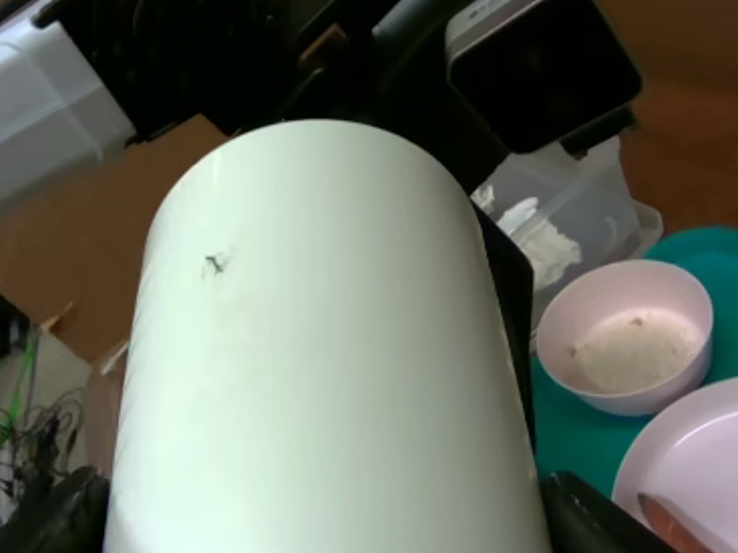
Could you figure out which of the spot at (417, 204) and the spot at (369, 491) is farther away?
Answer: The spot at (417, 204).
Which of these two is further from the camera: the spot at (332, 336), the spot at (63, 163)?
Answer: The spot at (63, 163).
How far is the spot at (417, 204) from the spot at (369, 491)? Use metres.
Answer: About 0.050 m.
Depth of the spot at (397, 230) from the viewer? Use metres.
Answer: About 0.099 m.
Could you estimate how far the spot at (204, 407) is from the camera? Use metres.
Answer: About 0.080 m.
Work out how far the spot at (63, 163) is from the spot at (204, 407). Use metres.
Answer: About 0.187 m.
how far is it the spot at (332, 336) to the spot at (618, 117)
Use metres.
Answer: About 0.142 m.
